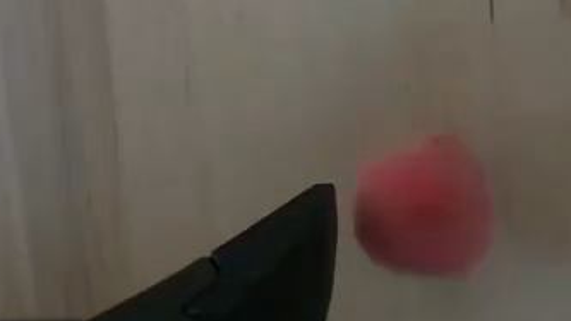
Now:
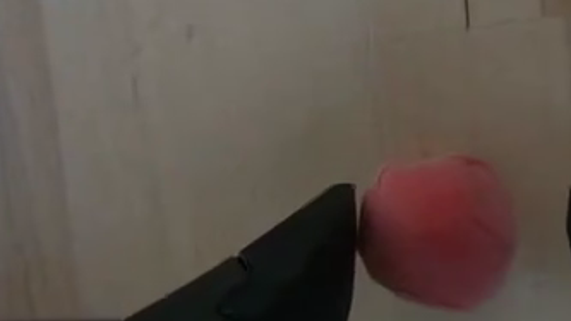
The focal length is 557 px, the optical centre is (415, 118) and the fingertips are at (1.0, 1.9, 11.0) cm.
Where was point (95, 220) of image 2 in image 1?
[146, 200]
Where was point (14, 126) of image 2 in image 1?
[75, 109]
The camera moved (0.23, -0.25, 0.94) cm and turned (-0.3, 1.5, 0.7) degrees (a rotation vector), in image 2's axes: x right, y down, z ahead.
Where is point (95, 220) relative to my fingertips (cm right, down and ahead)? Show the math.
Match in image 1: (146, 200)
Lens distortion: small
Corrected for the turn = (146, 200) rotated by (0.3, -1.5, -0.7) degrees = (129, 201)
Parallax in x = 129 - 95 = 34 px
Pixels from centre = 129 - 415 = -286 px
Depth = (focal length * move right - pixels from centre * move ahead) / parallax = (557 * 0.23 - (-286) * 0.94) / 34 = (128.11 - (-268.84)) / 34 = 396.95 / 34 = 11.7 cm
Right of the camera = (x - centre x) * depth / focal length = (95 - 415) * 11.7 / 557 = -6.7 cm
Down from the camera = (y - centre y) * depth / focal length = (220 - 118) * 11.7 / 557 = 2.1 cm
From the fingertips = (right, down, depth) - fingertips = (-6.7, 2.1, 11.7) - (1.0, 1.9, 11.0) = (-7.7, 0.2, 0.7) cm
Between the fingers? no
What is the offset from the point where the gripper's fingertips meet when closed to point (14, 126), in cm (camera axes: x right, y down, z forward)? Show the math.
Match in image 1: (75, 109)
Lens distortion: small
Corrected for the turn = (75, 109) rotated by (0.3, -1.5, -0.7) degrees = (55, 110)
Parallax in x = 55 - 14 = 41 px
Pixels from centre = 55 - 415 = -360 px
Depth = (focal length * move right - pixels from centre * move ahead) / parallax = (557 * 0.23 - (-360) * 0.94) / 41 = (128.11 - (-338.4)) / 41 = 466.51 / 41 = 11.4 cm
Right of the camera = (x - centre x) * depth / focal length = (14 - 415) * 11.4 / 557 = -8.2 cm
Down from the camera = (y - centre y) * depth / focal length = (126 - 118) * 11.4 / 557 = 0.2 cm
From the fingertips = (right, down, depth) - fingertips = (-8.2, 0.2, 11.4) - (1.0, 1.9, 11.0) = (-9.2, -1.7, 0.4) cm
Between the fingers? no
